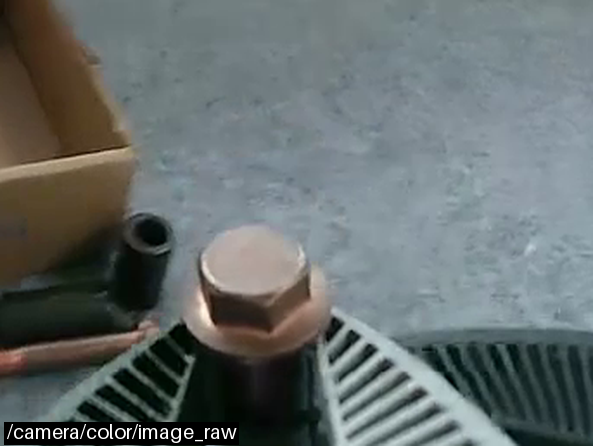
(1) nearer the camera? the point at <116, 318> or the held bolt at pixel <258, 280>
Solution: held bolt at pixel <258, 280>
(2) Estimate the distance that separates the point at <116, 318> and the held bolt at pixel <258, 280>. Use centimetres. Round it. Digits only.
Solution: 16
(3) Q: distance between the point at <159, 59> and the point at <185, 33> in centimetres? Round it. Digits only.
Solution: 3
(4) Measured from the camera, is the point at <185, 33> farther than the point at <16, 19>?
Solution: yes
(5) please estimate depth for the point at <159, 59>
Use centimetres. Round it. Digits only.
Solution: 37
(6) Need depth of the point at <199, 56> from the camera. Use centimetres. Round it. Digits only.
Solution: 38
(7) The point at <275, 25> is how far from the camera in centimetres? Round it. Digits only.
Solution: 42
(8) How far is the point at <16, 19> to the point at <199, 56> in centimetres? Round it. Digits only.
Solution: 9
